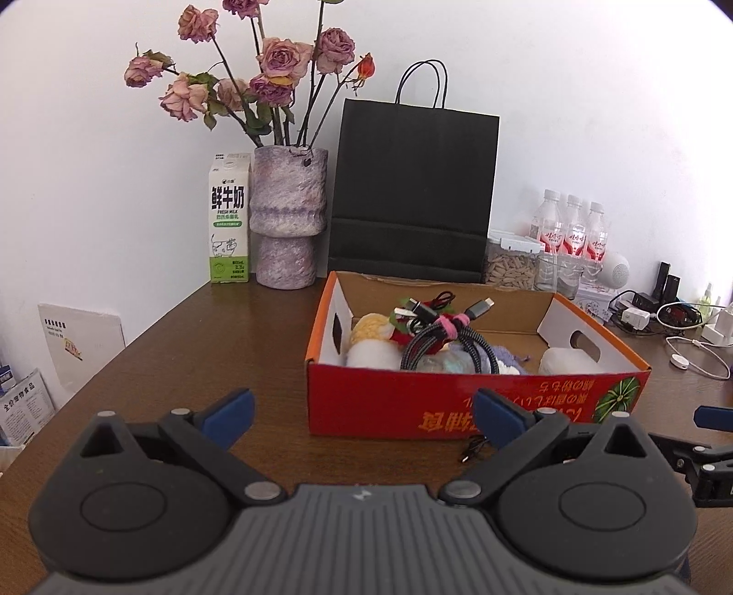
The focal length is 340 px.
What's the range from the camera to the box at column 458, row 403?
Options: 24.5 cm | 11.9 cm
24.5 cm
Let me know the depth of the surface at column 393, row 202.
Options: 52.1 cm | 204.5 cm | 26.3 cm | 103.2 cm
52.1 cm
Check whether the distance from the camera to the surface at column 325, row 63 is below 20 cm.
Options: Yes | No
No
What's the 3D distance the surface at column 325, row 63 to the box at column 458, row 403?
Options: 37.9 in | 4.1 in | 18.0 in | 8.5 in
18.0 in
